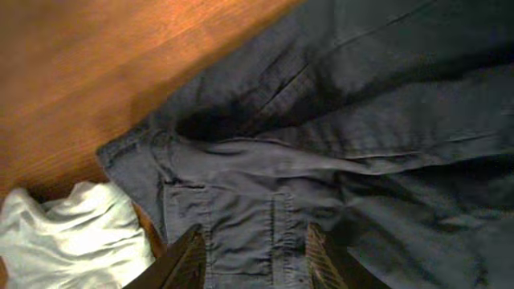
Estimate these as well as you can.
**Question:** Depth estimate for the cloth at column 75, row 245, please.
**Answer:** The depth is 11 in.

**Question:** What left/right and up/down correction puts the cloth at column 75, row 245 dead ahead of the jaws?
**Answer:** Just 7 in left and 6 in down.

